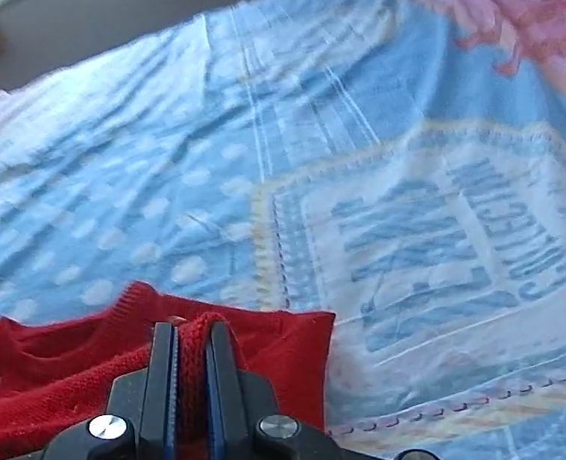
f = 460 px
**Question:** Of the two, pixel <133, 101> and pixel <9, 80>, which one is farther back?
**Answer:** Pixel <9, 80> is more distant.

**Question:** From where this photo was taken, how far away is pixel <287, 443>?
**Answer:** Its depth is about 7.2 cm.

**Question:** From this vantage point, how far off is pixel <63, 247>?
**Answer:** Looks like 44.6 cm.

